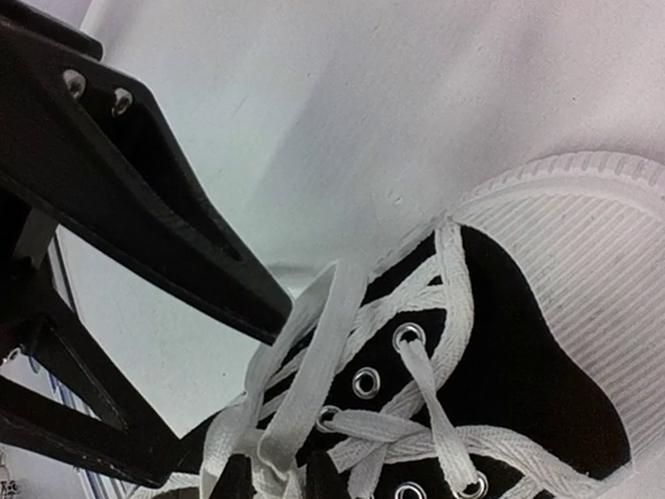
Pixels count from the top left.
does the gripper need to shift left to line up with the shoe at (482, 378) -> No
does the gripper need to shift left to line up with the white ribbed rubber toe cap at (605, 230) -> No
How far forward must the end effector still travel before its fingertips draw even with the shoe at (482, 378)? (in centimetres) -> About 0.9 cm along the axis.
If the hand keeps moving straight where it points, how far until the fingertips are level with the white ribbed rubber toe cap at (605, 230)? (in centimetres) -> About 1.0 cm along the axis.
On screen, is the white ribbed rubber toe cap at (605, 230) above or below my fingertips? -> The white ribbed rubber toe cap at (605, 230) appears above the fingertips in the shot.
